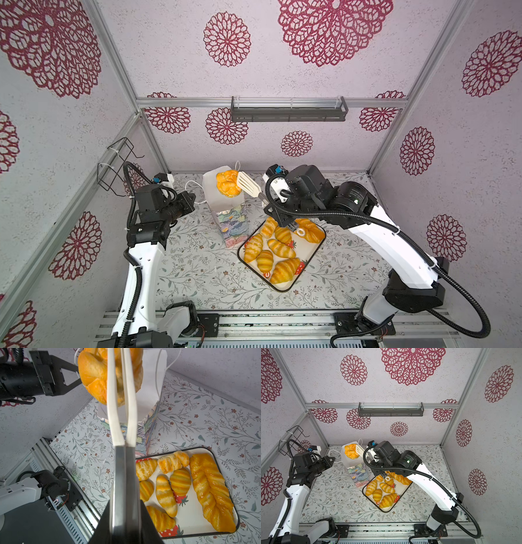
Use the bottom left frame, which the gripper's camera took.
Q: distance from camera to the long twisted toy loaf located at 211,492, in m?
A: 0.383 m
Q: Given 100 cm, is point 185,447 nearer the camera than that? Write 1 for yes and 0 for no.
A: 1
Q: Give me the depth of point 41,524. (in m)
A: 0.462 m
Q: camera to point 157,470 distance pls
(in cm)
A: 45.3 cm
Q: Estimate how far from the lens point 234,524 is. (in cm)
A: 34.1 cm
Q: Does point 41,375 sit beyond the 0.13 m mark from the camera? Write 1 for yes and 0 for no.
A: 1
